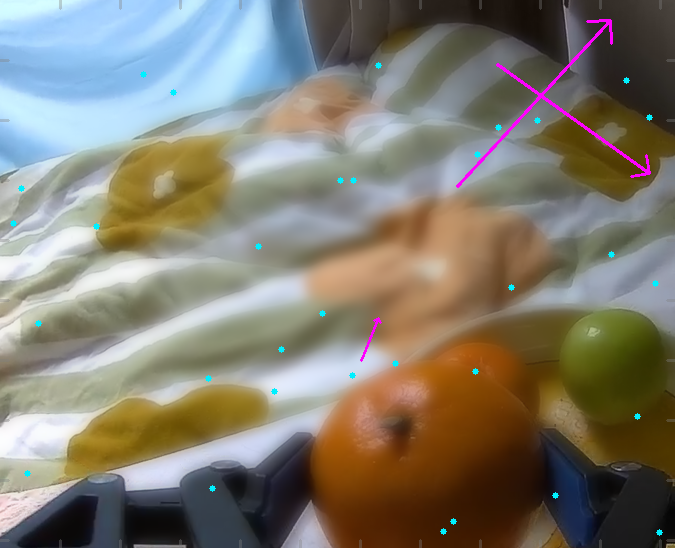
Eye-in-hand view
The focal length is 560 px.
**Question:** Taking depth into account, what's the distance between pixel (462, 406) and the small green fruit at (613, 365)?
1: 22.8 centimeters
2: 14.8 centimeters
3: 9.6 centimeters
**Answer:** 2

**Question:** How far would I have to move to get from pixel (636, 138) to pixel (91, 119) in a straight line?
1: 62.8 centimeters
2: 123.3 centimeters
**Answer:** 2

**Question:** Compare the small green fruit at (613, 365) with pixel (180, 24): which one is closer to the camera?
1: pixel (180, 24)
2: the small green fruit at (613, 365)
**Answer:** 2

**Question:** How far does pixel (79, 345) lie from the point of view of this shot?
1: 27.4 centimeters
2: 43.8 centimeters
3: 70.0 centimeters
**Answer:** 3

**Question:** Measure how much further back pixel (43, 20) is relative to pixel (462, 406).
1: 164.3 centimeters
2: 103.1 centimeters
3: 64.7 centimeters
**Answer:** 2

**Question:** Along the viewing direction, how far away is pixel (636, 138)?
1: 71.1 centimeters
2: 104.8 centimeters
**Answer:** 1

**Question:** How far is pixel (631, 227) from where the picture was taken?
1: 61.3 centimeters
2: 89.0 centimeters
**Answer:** 1

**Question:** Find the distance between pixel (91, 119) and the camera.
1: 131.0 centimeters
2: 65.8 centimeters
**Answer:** 1

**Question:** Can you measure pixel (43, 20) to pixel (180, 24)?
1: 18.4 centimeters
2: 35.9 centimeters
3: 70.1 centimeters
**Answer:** 2

